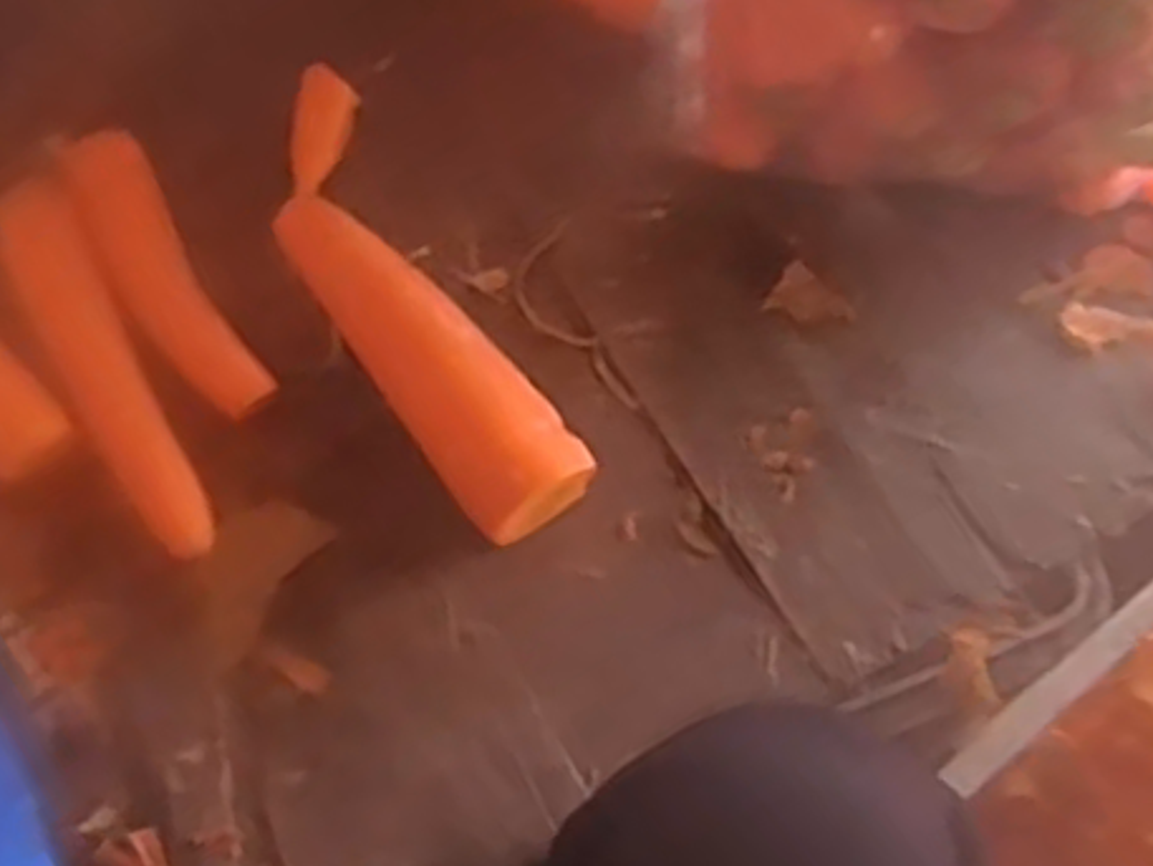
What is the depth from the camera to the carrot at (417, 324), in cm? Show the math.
Opposite edges: (300, 82), (576, 505)
Physical size parallel to the image plane ≈ 23.1 cm
Apparent size = √((576 − 300)² + (505 − 82)²) = 505 px
Focal length ≈ 1420 px
Distance = focal length × physical size ÷ apparent size = 1420 × 23.1 ÷ 505 = 65.0 cm
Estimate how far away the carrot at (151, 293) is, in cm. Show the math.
Opposite edges: (82, 139), (242, 419)
Physical size parallel to the image plane ≈ 15.0 cm
Apparent size = √((242 − 82)² + (419 − 139)²) = 322 px
Distance = focal length × physical size ÷ apparent size = 1420 × 15.0 ÷ 322 = 66.1 cm
